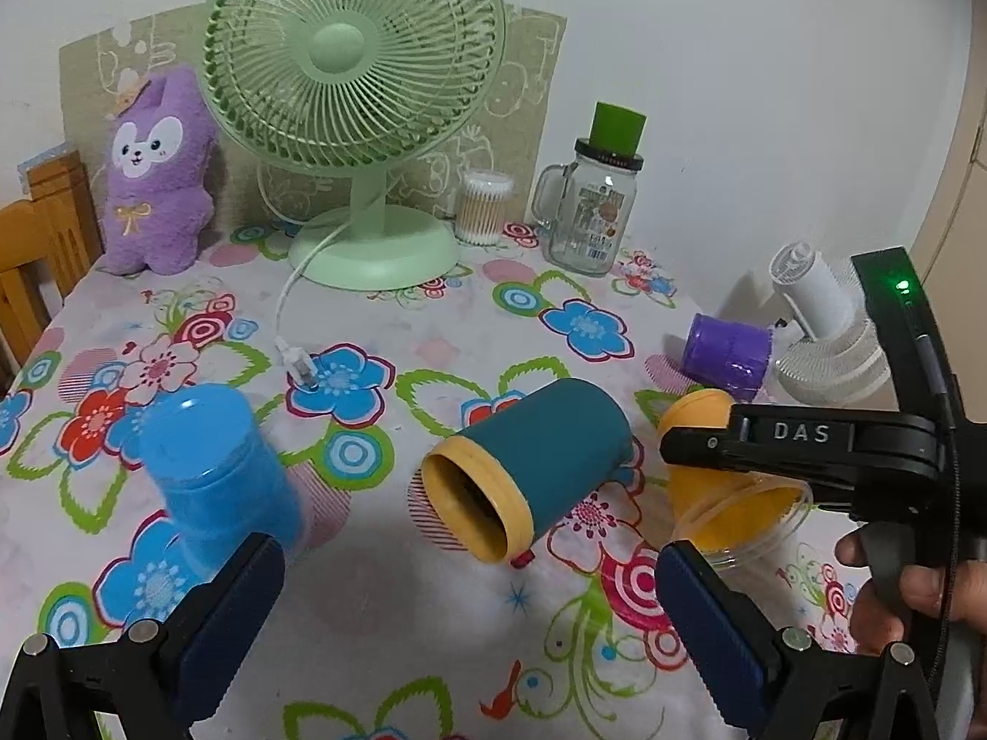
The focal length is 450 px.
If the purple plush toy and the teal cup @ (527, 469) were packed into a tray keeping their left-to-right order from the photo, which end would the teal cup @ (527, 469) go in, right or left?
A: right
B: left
A
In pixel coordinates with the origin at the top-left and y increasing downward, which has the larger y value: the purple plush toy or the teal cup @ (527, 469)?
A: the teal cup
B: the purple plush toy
A
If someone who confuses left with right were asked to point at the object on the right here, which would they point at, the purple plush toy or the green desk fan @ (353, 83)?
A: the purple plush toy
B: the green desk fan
A
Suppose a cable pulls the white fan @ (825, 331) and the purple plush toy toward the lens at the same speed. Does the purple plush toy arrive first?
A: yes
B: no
A
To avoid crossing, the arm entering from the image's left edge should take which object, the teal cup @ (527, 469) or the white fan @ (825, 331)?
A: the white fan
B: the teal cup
B
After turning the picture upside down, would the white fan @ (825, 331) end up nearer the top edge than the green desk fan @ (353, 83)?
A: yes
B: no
A
